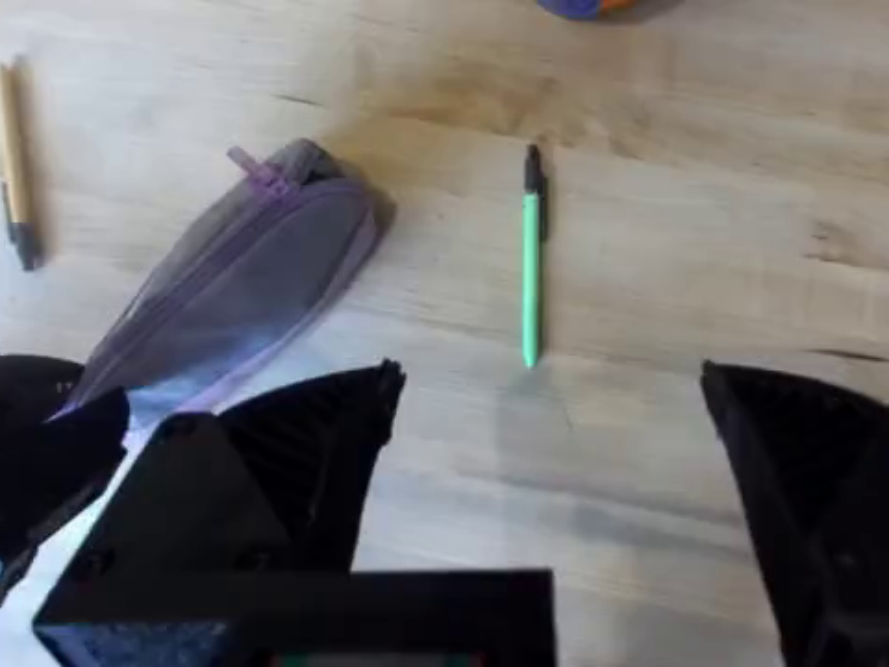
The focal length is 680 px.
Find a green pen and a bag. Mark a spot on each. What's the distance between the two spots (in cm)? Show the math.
Green pen: at (532, 262), depth ≈ 44.4 cm
Bag: at (243, 278), depth ≈ 36.5 cm
Difference across the image ≈ 15.5 cm
Depth difference = 44.4 − 36.5 = 7.9 cm
Total distance = √(difference across the image² + depth difference²) = √(15.5² + 7.9²) = 17.4 cm
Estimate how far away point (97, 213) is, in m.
0.460
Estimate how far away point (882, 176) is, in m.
0.448
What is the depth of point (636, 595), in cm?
43.2
